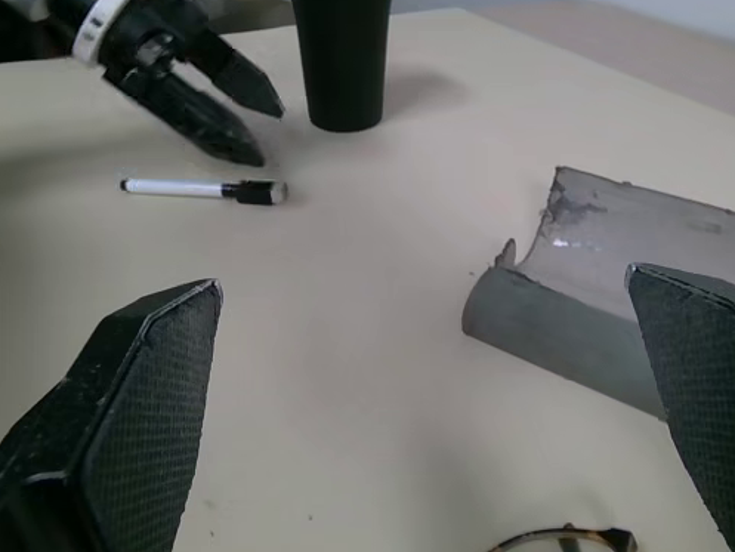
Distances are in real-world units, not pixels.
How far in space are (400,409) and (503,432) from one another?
4.1 cm

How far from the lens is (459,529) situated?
194 millimetres

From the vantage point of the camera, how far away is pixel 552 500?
0.201 metres

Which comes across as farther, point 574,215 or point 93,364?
point 574,215

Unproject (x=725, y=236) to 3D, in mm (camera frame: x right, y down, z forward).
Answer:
(171, -19, 277)

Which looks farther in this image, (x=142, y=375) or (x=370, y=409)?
(x=370, y=409)

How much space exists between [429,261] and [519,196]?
0.305 ft

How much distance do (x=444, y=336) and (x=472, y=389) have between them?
33mm

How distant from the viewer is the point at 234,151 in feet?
1.228

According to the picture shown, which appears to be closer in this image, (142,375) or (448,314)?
(142,375)

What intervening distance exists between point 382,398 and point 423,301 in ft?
0.215

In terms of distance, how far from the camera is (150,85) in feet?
1.151

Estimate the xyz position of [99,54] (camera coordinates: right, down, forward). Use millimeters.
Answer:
(-160, -133, 344)

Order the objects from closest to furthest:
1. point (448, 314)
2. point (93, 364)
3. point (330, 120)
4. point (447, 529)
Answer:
point (93, 364)
point (447, 529)
point (448, 314)
point (330, 120)

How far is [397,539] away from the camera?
192 millimetres

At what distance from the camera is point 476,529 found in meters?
0.194

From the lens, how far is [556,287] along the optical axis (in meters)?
0.295

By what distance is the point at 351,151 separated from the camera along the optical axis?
0.421 m

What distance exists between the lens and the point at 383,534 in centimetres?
19.3

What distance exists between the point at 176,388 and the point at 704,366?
0.237ft

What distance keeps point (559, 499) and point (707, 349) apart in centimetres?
14.1

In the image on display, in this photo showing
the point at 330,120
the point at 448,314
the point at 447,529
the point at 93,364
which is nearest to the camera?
the point at 93,364

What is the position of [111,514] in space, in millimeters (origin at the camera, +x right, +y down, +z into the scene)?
(-27, 25, 61)
